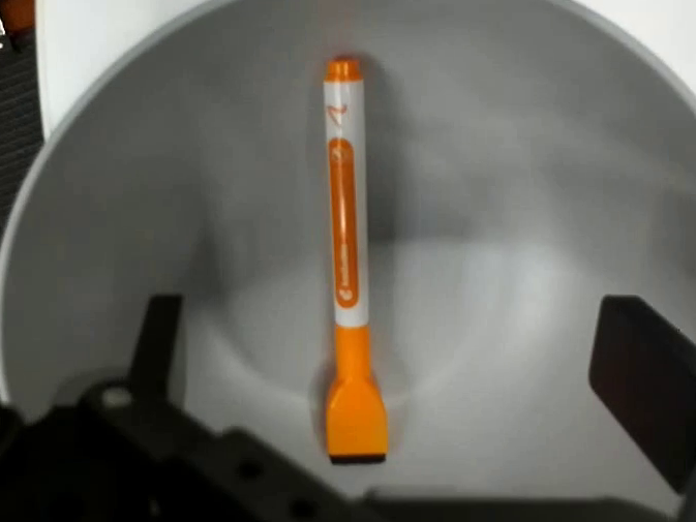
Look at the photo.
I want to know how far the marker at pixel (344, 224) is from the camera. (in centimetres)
21.7 centimetres
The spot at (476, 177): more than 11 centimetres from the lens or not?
Yes
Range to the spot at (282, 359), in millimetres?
241 millimetres
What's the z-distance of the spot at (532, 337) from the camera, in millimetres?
240 millimetres
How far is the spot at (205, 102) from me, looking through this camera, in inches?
7.2 inches
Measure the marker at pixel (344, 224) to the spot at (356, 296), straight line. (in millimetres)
23 millimetres
